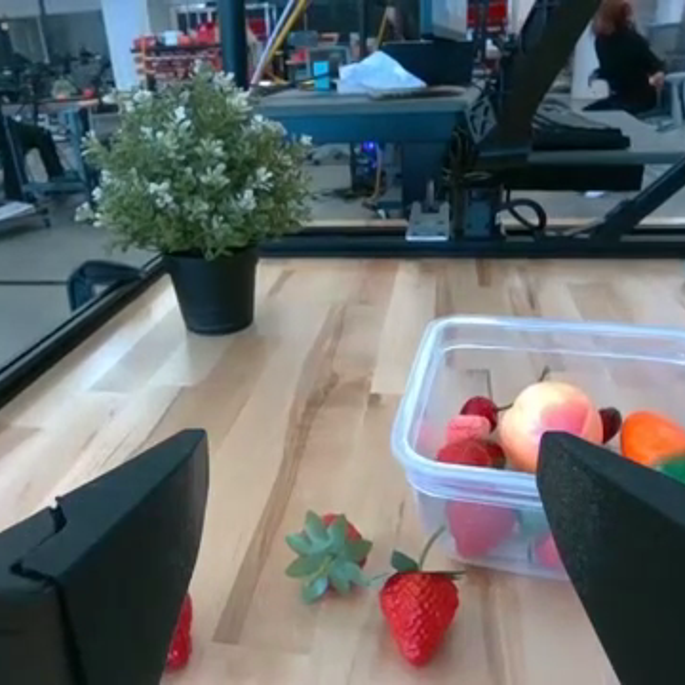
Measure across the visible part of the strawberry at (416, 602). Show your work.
Actual size ≈ 3.3 cm
Opposite edges: (383, 616), (456, 587)
Size in pixels = √((456 - 383)² + (616 - 587)²) = 79 px
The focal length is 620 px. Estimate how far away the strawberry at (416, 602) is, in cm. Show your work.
Depth = focal length · actual size / size in pixels = 620 · 3.3 / 79 = 25.9 cm
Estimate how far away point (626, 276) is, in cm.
60.7
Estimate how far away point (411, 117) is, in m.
1.091
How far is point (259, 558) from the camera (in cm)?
31.5
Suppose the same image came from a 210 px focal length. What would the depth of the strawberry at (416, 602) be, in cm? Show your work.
Depth = focal length · actual size / size in pixels = 210 · 3.3 / 79 = 8.8 cm
